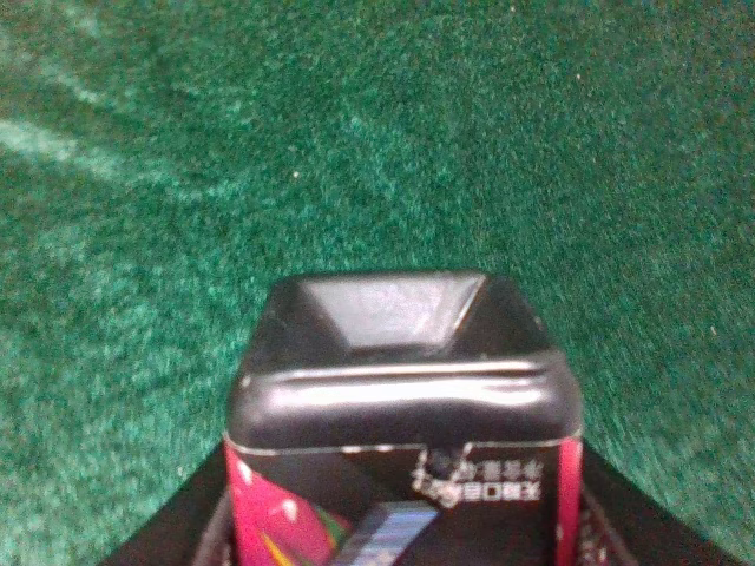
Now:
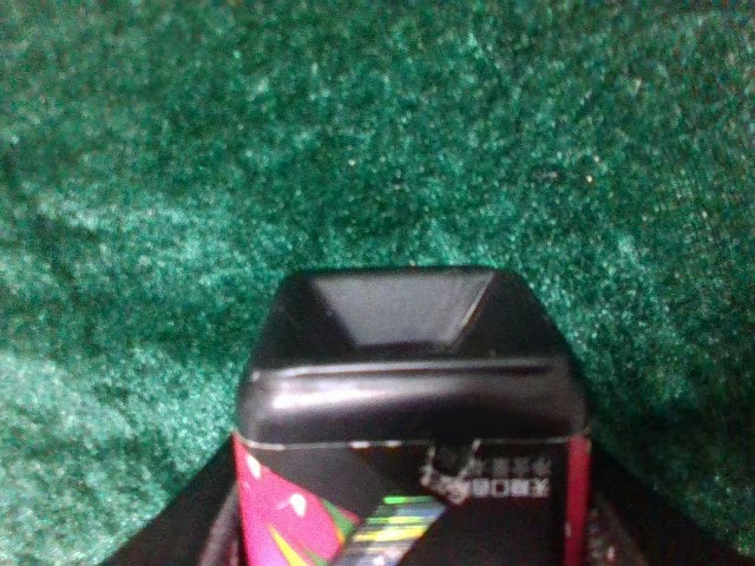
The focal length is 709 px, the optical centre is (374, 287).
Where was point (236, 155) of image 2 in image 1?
[261, 65]
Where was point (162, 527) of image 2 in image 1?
on the gripper
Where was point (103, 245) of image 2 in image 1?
[199, 104]
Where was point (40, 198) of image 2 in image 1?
[173, 81]
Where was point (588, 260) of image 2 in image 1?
[406, 116]
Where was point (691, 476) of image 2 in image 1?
on the gripper
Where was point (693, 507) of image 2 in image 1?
on the gripper
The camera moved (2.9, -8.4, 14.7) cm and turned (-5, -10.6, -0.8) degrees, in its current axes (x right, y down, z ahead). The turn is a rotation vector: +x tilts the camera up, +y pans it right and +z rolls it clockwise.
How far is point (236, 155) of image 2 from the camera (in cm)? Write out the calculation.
In image 1: (261, 65)
Lens distortion: small
With the camera's turn undone = (261, 65) rotated by (5, 10.6, 0.8) degrees = (395, -3)
Shift in x = 395 - 236 = 159 px
Pixels from centre = 395 - 374 = 21 px
Depth = (focal length × move right - pixels from centre × move ahead) / shift = (709 × 2.9 - 21 × 14.7) / 159 = (2056.1 - 308.7) / 159 = 1747.4 / 159 = 11.0 cm
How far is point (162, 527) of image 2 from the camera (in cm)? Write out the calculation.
In image 1: it moves with the camera, so can't triangulate
Depth ≈ 7.8 cm
